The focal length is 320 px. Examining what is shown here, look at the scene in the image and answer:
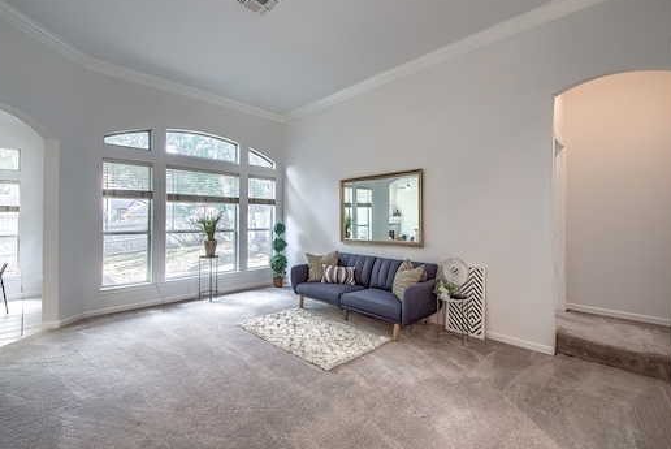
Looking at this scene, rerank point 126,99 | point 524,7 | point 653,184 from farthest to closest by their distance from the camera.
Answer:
point 126,99
point 653,184
point 524,7

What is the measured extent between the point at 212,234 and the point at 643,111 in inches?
232

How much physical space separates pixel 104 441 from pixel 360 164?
4092 mm

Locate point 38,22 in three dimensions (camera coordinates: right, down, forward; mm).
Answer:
(-3200, -2179, 3231)

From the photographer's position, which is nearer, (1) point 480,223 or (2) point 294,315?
(1) point 480,223

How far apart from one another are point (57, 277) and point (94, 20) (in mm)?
2987

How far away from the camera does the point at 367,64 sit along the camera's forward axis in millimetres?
4138

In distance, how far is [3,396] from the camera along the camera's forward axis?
245cm

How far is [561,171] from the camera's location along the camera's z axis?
4011 mm

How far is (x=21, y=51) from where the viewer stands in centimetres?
326

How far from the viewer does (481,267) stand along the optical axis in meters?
3.61

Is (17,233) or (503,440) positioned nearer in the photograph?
(503,440)

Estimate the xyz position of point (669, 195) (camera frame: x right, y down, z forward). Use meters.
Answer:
(3.69, -0.33, 3.51)

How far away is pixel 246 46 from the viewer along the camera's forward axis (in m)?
3.66

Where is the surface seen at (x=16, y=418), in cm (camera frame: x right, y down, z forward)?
(-217, 131, 221)

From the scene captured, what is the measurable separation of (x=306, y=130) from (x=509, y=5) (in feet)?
11.9

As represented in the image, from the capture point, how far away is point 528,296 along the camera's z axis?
10.8 ft

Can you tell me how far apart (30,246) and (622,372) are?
26.6 ft

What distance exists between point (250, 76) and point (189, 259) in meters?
3.08

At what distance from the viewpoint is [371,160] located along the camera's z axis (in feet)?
15.5

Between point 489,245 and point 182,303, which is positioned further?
point 182,303

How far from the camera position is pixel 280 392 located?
2.54 m

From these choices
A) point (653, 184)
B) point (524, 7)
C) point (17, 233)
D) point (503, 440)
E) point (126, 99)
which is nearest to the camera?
point (503, 440)
